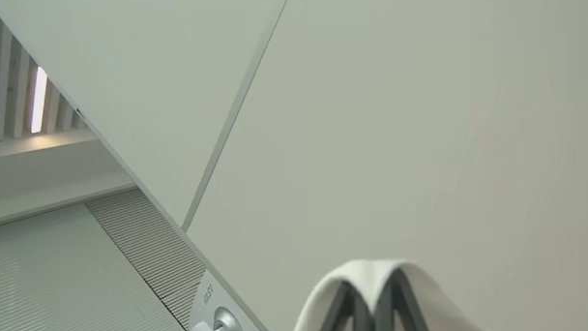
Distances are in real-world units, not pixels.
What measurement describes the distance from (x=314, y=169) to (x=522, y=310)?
37.9cm

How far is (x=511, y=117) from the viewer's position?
0.555 meters

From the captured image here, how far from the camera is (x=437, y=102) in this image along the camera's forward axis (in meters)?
0.614

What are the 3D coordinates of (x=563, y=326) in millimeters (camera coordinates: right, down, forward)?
(346, 205, 550)

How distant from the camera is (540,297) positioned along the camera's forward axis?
1.849ft

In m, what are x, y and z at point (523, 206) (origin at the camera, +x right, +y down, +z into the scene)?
(0.285, 0.048, 0.561)

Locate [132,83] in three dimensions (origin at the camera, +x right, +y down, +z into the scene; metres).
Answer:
(-0.300, -0.149, 0.997)

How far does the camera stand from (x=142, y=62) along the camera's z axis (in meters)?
0.964

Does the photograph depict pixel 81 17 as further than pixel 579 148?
Yes

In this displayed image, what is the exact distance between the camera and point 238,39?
79.7cm

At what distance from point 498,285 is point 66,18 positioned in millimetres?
985

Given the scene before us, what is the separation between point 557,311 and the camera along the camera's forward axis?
21.73 inches

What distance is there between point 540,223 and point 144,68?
2.446ft

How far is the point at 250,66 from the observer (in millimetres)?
797

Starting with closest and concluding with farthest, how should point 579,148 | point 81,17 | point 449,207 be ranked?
1. point 579,148
2. point 449,207
3. point 81,17

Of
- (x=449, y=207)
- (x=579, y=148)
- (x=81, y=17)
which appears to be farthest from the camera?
(x=81, y=17)

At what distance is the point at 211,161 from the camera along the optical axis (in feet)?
2.954

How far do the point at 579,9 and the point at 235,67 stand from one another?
508 mm

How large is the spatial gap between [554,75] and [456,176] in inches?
6.66

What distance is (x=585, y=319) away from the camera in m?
0.531

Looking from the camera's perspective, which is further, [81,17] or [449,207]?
[81,17]

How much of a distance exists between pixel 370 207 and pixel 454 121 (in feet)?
0.610
